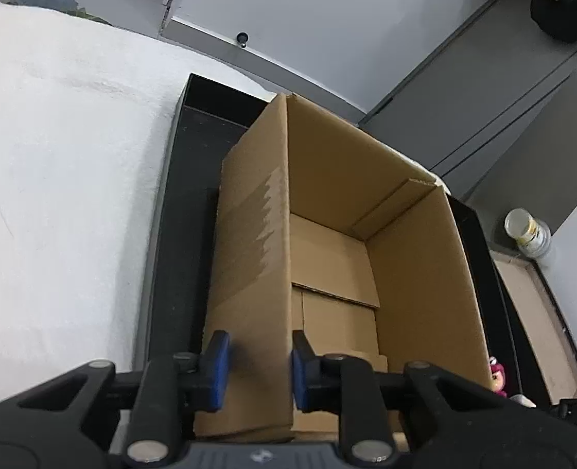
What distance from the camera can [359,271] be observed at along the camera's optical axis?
313 millimetres

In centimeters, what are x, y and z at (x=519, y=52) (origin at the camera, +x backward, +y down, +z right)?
(-102.0, -61.8, 79.4)

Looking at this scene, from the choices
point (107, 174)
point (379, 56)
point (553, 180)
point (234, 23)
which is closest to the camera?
point (107, 174)

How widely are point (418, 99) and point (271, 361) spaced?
1.487 m

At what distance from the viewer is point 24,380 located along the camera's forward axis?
151 millimetres

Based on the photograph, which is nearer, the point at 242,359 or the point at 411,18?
the point at 242,359

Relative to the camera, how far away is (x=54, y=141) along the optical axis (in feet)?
0.756

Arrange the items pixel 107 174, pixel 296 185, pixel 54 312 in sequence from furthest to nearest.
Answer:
pixel 296 185 > pixel 107 174 > pixel 54 312

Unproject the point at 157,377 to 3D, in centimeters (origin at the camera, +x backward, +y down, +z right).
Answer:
(-8.2, 3.4, -3.0)

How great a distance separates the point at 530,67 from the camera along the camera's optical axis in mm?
981

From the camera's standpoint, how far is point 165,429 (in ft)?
0.205

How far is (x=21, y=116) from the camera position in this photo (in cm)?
22.1

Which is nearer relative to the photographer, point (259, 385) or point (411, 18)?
point (259, 385)

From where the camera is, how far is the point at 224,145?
0.332m

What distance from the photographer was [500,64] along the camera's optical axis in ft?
3.563

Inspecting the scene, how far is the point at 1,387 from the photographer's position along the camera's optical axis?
0.461 feet

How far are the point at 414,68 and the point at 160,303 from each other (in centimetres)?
154.2

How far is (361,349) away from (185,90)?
25.2 centimetres

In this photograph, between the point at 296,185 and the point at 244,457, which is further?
the point at 296,185

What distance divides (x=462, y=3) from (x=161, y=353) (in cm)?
154.7

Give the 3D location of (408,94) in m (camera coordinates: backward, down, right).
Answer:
(-1.457, -0.575, 0.504)

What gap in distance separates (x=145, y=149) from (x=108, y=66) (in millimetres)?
102

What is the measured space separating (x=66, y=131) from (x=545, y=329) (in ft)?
2.961
